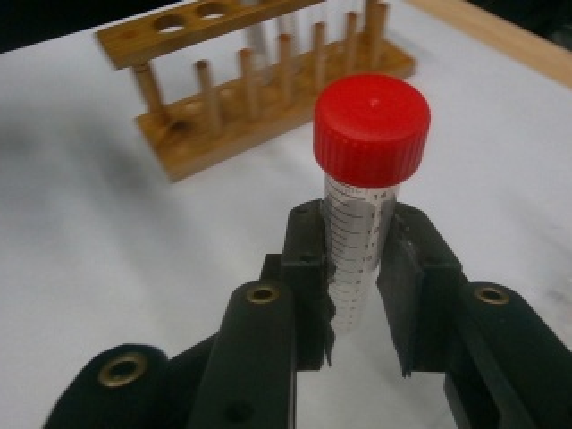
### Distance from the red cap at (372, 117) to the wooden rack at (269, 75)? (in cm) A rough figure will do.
The distance is about 28 cm.

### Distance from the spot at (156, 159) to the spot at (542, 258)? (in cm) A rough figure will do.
The distance is about 28 cm.

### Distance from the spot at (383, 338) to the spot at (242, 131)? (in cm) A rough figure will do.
The distance is about 18 cm.

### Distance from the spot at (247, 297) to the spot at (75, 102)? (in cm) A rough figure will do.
The distance is about 35 cm.

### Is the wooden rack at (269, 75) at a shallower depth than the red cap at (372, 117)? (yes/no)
no

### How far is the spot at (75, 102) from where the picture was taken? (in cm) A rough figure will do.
It's 35 cm away.

